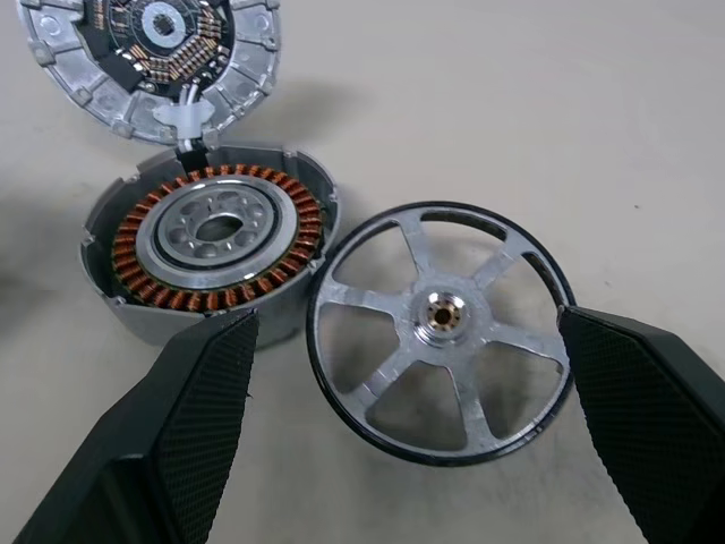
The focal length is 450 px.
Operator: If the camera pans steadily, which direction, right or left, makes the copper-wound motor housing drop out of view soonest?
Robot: right
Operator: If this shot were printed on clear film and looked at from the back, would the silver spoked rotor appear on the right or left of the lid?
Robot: left
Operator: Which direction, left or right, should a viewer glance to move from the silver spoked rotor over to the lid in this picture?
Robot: left
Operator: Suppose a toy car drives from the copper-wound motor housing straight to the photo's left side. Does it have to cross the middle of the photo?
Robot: no
